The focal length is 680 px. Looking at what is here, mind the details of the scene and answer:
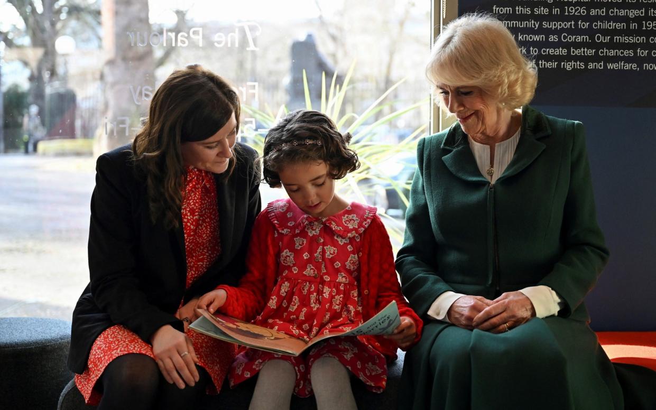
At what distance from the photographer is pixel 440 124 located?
2955mm

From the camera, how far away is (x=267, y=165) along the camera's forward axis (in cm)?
209

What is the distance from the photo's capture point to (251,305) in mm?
2125

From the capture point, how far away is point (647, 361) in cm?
244

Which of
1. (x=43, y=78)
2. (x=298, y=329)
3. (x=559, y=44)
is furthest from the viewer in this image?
(x=43, y=78)

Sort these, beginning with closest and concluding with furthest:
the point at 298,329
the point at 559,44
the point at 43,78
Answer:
the point at 298,329
the point at 559,44
the point at 43,78

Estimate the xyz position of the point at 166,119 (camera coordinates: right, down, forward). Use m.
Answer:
(-0.49, -0.26, 2.04)

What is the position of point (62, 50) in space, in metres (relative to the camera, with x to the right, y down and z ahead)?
(-1.37, -0.80, 3.49)

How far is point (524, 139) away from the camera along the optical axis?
218 cm

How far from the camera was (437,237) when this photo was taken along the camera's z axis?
2.24 meters

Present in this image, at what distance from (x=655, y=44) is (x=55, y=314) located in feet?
10.5

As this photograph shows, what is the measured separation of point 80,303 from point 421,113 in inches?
73.3

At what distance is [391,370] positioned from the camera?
220 cm

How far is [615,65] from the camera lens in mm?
2850

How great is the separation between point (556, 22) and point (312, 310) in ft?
5.40

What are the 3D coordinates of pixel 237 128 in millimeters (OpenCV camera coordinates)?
(-298, -254, 2232)

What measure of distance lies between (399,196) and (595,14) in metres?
1.16

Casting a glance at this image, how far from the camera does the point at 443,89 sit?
217 cm

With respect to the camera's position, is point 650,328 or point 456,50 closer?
point 456,50

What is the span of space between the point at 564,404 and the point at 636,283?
1.38 meters

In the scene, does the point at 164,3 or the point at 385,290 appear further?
the point at 164,3

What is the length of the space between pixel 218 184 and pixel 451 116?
121cm
